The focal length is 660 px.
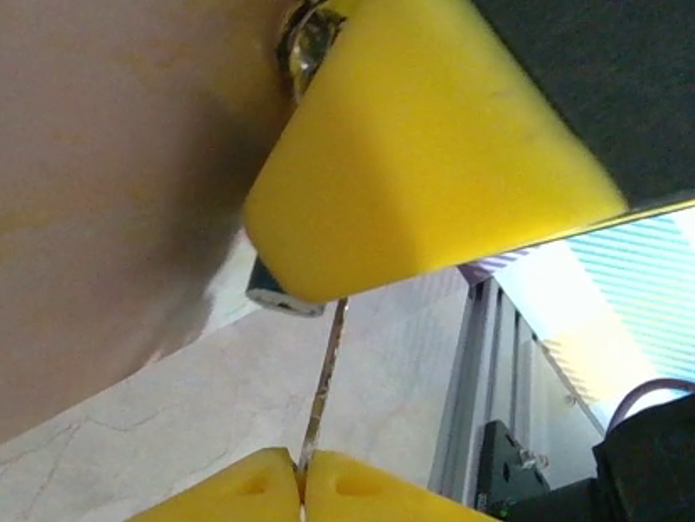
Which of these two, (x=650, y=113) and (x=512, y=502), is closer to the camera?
(x=650, y=113)

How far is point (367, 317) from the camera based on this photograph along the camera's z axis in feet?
1.349

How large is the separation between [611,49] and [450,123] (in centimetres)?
1.8

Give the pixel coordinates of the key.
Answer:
(327, 372)

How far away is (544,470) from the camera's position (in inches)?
20.13

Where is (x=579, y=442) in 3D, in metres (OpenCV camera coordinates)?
(0.210, 0.164, 0.619)

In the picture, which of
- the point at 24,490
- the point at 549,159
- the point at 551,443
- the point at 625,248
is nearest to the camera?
the point at 549,159

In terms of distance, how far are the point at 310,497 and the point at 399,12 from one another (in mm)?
55

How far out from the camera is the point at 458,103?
68 millimetres

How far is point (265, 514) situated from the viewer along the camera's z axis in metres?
0.074

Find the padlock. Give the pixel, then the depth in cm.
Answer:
(271, 287), 8.7 cm

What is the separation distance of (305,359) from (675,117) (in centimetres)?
27.7

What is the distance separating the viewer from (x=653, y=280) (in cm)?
63.6

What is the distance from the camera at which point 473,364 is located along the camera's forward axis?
0.512 m

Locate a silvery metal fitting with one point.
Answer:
(308, 32)

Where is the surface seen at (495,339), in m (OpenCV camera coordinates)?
(0.126, 0.067, 0.581)

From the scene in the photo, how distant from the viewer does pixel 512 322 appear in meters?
0.645

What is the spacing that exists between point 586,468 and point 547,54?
59.5 centimetres

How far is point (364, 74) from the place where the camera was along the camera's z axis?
7.1 centimetres

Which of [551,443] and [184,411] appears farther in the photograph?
[551,443]
